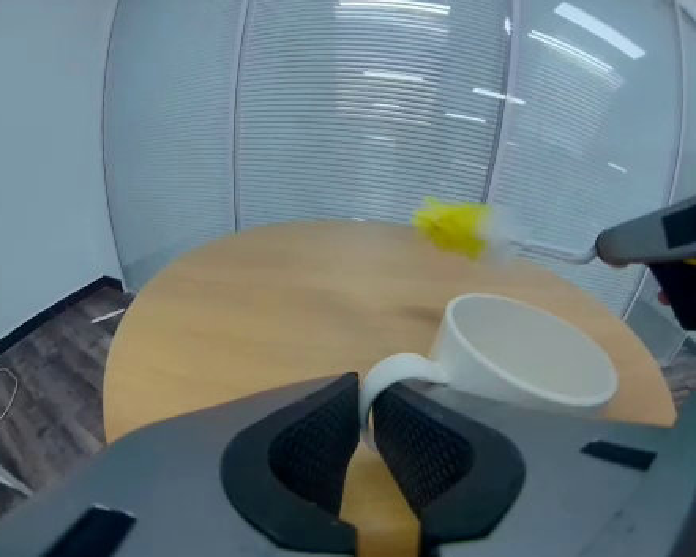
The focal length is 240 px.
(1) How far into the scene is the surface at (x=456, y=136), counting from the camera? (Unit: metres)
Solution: 0.734 m
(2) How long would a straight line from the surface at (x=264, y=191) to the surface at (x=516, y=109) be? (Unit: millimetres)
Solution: 1054 mm
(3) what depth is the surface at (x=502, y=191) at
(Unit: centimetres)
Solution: 77.6 cm
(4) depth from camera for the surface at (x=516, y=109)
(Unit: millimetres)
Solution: 631 mm
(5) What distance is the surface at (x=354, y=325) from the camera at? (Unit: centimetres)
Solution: 30.3 cm
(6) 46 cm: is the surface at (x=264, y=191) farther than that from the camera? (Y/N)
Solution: Y
